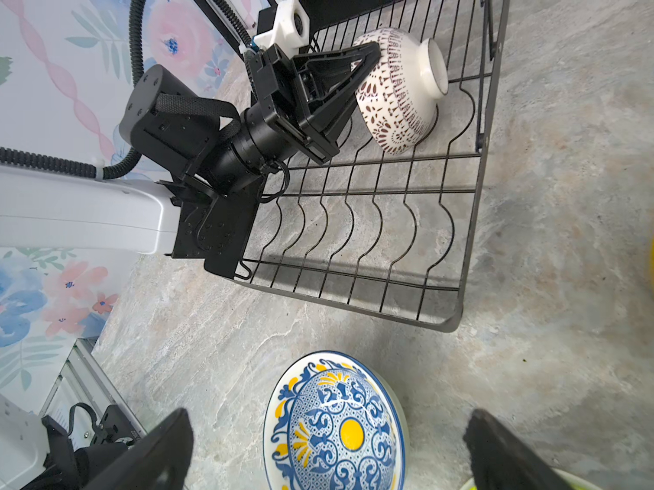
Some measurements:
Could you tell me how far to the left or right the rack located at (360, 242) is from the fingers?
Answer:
30 mm to the right.
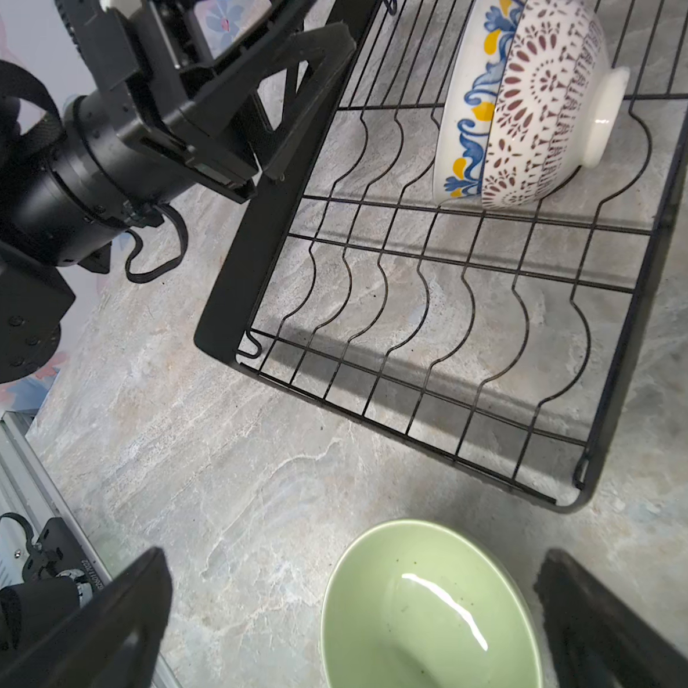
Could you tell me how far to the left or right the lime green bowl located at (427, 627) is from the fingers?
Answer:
44 mm to the right.
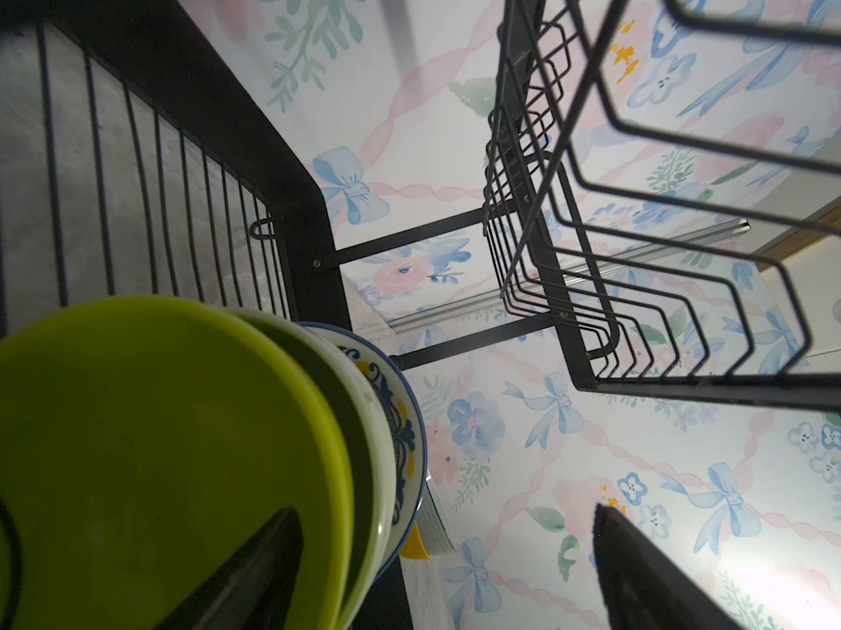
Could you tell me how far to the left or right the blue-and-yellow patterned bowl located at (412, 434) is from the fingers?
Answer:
17 mm to the left.
